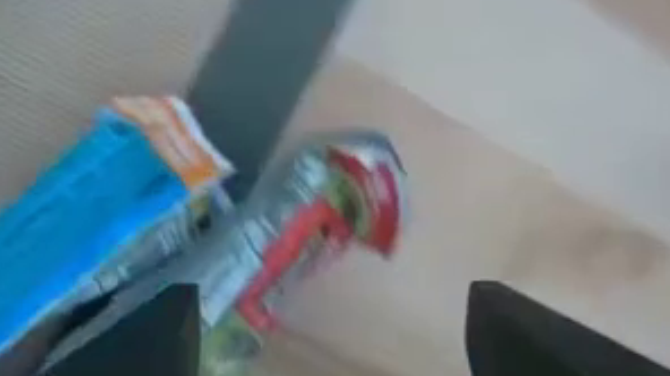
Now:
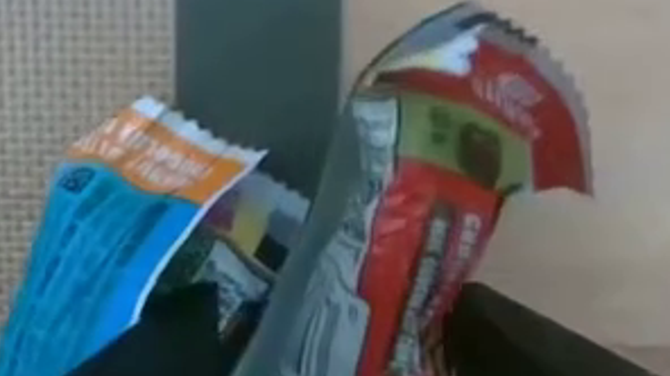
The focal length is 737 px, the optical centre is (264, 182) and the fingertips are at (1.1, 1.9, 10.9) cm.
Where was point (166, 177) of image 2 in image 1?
[173, 154]
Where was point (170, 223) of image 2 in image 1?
[169, 191]
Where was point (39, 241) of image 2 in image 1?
[79, 151]
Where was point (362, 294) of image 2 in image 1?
[262, 257]
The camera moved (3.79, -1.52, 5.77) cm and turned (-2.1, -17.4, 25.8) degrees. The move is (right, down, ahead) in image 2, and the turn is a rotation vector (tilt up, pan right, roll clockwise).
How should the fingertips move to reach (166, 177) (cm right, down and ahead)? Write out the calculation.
Same point in image 1: (173, 154)
Lens distortion: small
With the camera's turn undone = (173, 154) rotated by (2.1, 17.4, -25.8) degrees = (382, 120)
Disparity in x = 382 - 166 = 216 px
Pixels from centre = 382 - 264 = 118 px
Depth = (focal length * move right - pixels from centre * move ahead) / disparity = (737 * 3.79 - 118 * 5.77) / 216 = (2793.23 - 680.86) / 216 = 2112.37 / 216 = 9.8 cm
Right of the camera = (x - centre x) * depth / focal length = (166 - 264) * 9.8 / 737 = -1.3 cm
Down from the camera = (y - centre y) * depth / focal length = (177 - 182) * 9.8 / 737 = -0.1 cm
From the fingertips = (right, down, depth) - fingertips = (-1.3, -0.1, 9.8) - (1.1, 1.9, 10.9) = (-2.4, -2.0, -1.1) cm
Between the fingers? no
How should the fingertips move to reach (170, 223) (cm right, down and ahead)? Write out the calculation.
Same point in image 1: (169, 191)
Lens distortion: small
With the camera's turn undone = (169, 191) rotated by (2.1, 17.4, -25.8) degrees = (395, 155)
Disparity in x = 395 - 170 = 225 px
Pixels from centre = 395 - 264 = 131 px
Depth = (focal length * move right - pixels from centre * move ahead) / disparity = (737 * 3.79 - 131 * 5.77) / 225 = (2793.23 - 755.87) / 225 = 2037.36 / 225 = 9.1 cm
Right of the camera = (x - centre x) * depth / focal length = (170 - 264) * 9.1 / 737 = -1.2 cm
Down from the camera = (y - centre y) * depth / focal length = (223 - 182) * 9.1 / 737 = 0.5 cm
From the fingertips = (right, down, depth) - fingertips = (-1.2, 0.5, 9.1) - (1.1, 1.9, 10.9) = (-2.3, -1.4, -1.8) cm
Between the fingers? no
